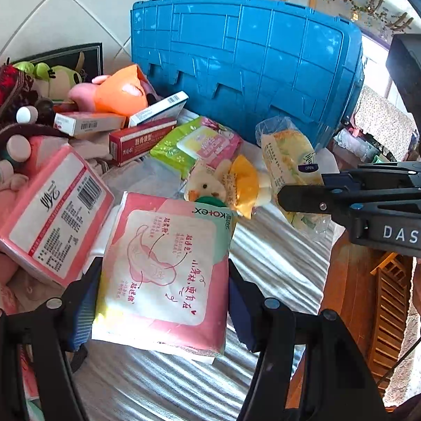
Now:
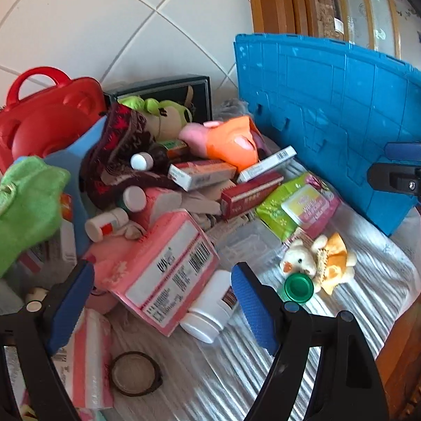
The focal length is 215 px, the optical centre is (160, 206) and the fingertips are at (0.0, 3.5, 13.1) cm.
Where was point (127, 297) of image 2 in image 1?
[11, 240]
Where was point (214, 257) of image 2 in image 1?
[107, 194]
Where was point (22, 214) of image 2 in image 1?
out of view
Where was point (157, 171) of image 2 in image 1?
[42, 123]
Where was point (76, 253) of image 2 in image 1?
out of view
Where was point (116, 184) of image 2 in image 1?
out of view
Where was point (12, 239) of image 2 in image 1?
out of view
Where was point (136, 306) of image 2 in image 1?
[23, 251]
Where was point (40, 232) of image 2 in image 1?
out of view
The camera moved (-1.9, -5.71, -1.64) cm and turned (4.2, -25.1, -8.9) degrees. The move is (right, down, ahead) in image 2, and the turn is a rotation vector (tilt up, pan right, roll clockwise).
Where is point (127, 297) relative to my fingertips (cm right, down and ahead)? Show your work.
Match in image 1: (11, 240)
Lens distortion: too large to triangulate
Estimated depth: about 17.7 cm
Right of the camera: about -3.0 cm
Down from the camera: about 8.1 cm
From the fingertips = (right, down, depth) - fingertips = (-3.0, 8.1, 17.7) - (0.0, 3.5, 13.1) = (-3.0, 4.6, 4.6) cm
Would closing now pinch that exact spot? no
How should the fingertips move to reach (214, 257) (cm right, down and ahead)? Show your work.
Match in image 1: (107, 194)
Lens distortion: small
Without the rotation = (107, 194) rotated by (-4.2, 25.1, 8.9) degrees = (204, 209)
Shift in y = 209 - 257 = -48 px
Pixels from centre = 209 - 206 = 3 px
Depth = (focal length * move down - pixels from centre * move ahead) / shift = (215 * (-5.71) - 3 * (-1.64)) / (-48) = (-1227.65 - (-4.92)) / (-48) = -1222.73 / (-48) = 25.5 cm
Right of the camera: about 6.8 cm
Down from the camera: about 6.3 cm
From the fingertips = (right, down, depth) - fingertips = (6.8, 6.3, 25.5) - (0.0, 3.5, 13.1) = (6.8, 2.8, 12.4) cm
Would closing now pinch that exact spot? no
